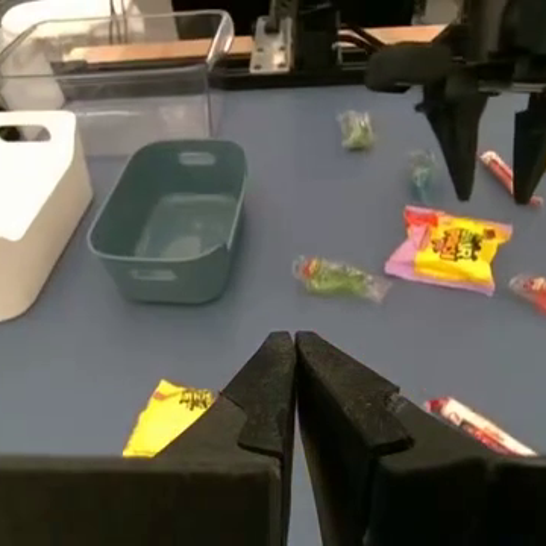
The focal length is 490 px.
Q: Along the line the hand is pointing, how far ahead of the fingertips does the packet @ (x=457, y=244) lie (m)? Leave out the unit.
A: 0.261
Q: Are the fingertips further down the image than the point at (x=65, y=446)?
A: no
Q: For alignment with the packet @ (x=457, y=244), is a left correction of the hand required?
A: no
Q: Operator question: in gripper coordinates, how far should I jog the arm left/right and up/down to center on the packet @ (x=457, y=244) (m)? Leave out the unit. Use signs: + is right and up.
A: 0.147, -0.047
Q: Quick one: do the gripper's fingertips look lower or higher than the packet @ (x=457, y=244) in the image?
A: lower
